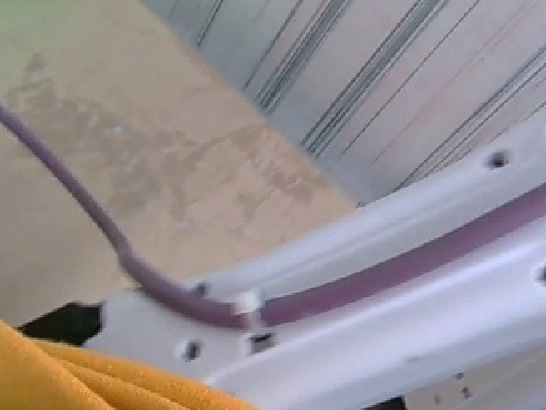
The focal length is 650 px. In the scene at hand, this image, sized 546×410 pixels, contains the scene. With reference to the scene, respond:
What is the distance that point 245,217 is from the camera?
60.6 cm

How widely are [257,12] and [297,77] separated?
0.265 feet

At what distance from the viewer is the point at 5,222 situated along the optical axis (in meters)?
0.49

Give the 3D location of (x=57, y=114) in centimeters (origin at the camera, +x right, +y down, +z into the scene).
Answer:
(-18.1, -7.6, 57.1)

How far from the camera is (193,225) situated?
0.57 metres

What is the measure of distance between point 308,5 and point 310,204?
20.8 centimetres

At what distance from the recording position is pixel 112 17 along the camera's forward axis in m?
0.67

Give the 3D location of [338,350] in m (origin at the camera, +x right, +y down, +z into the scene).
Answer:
(0.018, 0.039, 0.172)

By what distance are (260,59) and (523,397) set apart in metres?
0.54

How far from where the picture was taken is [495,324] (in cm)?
16.0

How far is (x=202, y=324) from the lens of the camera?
19.1 cm

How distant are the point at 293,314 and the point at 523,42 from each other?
50.5 centimetres

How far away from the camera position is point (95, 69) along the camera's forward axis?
0.62 m

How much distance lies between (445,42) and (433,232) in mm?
503

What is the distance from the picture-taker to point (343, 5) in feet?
2.19

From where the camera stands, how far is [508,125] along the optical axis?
63.5 centimetres

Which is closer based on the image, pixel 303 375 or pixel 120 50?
pixel 303 375

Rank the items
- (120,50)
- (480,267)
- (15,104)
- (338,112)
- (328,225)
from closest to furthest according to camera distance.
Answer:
(480,267) < (328,225) < (15,104) < (120,50) < (338,112)

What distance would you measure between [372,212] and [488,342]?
48mm

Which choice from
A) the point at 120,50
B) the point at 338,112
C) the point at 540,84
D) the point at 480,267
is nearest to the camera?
the point at 480,267

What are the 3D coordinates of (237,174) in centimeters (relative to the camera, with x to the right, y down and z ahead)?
(-3.3, -2.9, 63.3)

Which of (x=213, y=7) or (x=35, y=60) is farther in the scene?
(x=213, y=7)

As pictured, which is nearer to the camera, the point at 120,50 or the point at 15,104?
the point at 15,104
